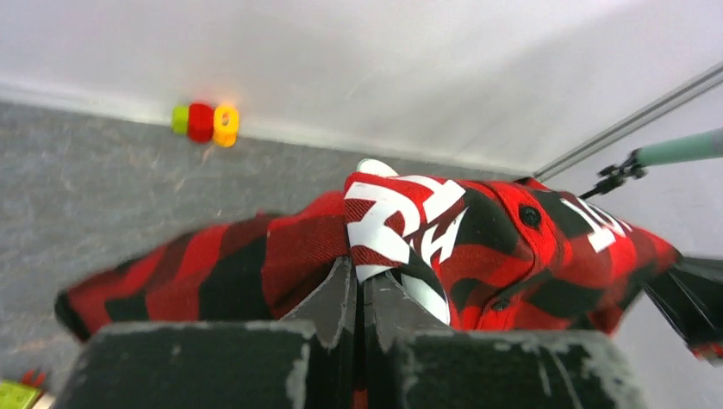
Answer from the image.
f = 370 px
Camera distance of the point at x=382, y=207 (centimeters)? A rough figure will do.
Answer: Around 14 cm
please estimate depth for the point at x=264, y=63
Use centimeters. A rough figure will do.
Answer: Around 56 cm
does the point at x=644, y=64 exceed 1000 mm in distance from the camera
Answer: No
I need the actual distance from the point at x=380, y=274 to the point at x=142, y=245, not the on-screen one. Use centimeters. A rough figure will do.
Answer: Around 52 cm
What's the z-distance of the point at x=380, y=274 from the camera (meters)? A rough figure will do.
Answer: Around 0.11 m
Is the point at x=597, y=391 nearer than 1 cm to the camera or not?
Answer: No
